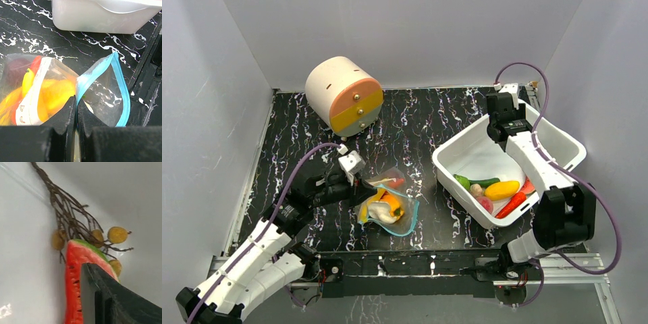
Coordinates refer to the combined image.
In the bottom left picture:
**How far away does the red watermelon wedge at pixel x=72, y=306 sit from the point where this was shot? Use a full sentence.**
The estimated depth of the red watermelon wedge at pixel x=72, y=306 from the camera is 31.5 cm.

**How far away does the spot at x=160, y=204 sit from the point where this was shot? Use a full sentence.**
The estimated depth of the spot at x=160, y=204 from the camera is 30.2 cm.

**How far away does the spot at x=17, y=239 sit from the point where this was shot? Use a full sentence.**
The estimated depth of the spot at x=17, y=239 from the camera is 31.6 cm.

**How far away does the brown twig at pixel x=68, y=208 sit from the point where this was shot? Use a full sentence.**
The estimated depth of the brown twig at pixel x=68, y=208 from the camera is 34.0 cm.

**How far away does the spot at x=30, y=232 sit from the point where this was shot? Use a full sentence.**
The estimated depth of the spot at x=30, y=232 from the camera is 32.4 cm.

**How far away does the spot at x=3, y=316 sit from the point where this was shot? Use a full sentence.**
The estimated depth of the spot at x=3, y=316 from the camera is 30.7 cm.

